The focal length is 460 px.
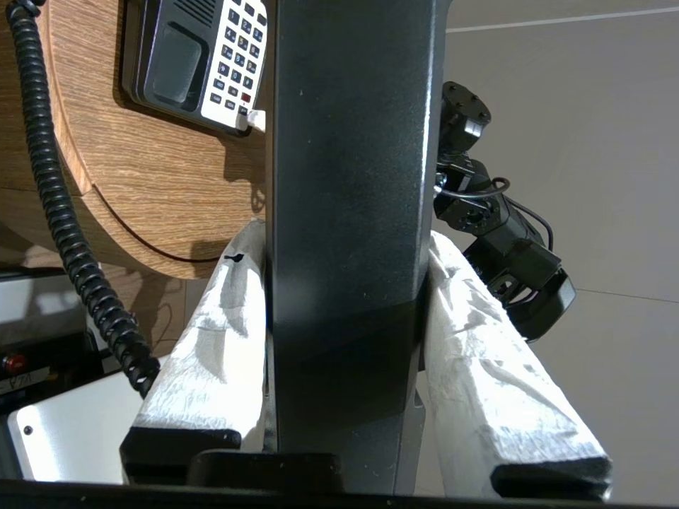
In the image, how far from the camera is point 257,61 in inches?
16.01

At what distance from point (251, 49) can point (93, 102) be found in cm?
15.0

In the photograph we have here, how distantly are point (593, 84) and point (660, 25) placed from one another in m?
0.130

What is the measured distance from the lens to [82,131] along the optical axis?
31.0 cm

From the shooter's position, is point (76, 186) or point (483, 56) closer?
point (76, 186)

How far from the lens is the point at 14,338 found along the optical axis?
0.602 meters

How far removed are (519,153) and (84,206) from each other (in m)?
0.861

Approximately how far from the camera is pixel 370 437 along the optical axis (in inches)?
5.33

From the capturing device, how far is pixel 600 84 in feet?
2.961

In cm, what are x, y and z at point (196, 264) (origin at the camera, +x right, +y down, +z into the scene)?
(-13.6, 0.9, 42.5)

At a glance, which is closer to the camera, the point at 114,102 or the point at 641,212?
the point at 114,102

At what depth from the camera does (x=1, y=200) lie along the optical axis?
0.333 m

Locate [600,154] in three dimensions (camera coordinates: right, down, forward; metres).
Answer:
(0.480, -0.185, 0.898)

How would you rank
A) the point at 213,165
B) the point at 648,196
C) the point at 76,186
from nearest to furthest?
the point at 76,186 → the point at 213,165 → the point at 648,196

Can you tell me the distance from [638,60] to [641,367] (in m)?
0.550

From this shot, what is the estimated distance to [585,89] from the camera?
91.4 cm

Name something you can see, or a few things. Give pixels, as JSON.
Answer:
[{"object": "handset", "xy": [350, 212]}]

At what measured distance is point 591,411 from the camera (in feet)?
2.902
